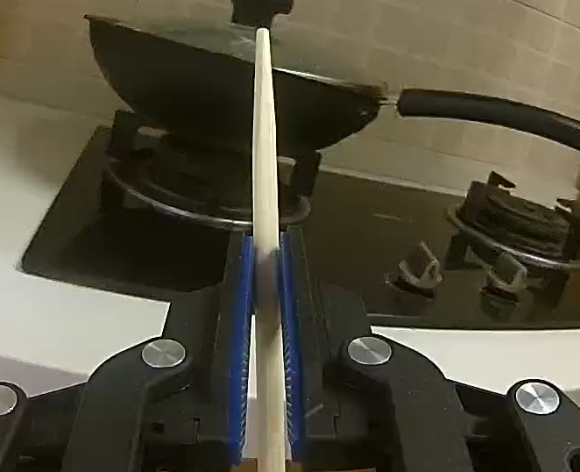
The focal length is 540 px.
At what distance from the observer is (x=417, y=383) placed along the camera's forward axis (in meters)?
0.08

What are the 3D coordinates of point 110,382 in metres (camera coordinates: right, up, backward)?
(-0.026, -0.023, -0.075)

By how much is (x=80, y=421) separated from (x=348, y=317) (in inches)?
1.86

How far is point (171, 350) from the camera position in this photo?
8.4 cm

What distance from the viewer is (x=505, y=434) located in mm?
73

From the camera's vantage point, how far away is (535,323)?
449 mm

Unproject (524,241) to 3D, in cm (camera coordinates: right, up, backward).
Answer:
(29.7, -1.8, -64.3)

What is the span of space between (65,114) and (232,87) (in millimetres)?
423

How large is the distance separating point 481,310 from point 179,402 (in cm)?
41.9

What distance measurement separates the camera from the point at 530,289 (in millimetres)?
528

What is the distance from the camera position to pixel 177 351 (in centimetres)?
8.3

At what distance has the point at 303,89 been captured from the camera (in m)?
0.42

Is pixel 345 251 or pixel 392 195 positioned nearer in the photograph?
pixel 345 251

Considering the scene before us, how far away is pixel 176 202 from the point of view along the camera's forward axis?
495mm

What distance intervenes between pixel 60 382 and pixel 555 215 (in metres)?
0.65

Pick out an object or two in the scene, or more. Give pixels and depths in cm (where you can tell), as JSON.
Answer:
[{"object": "pale chopstick", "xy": [267, 149]}, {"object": "lidded wok", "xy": [217, 83], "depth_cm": 41.4}]

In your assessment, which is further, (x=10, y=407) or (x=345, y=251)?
(x=345, y=251)

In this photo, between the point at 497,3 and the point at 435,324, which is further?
the point at 497,3
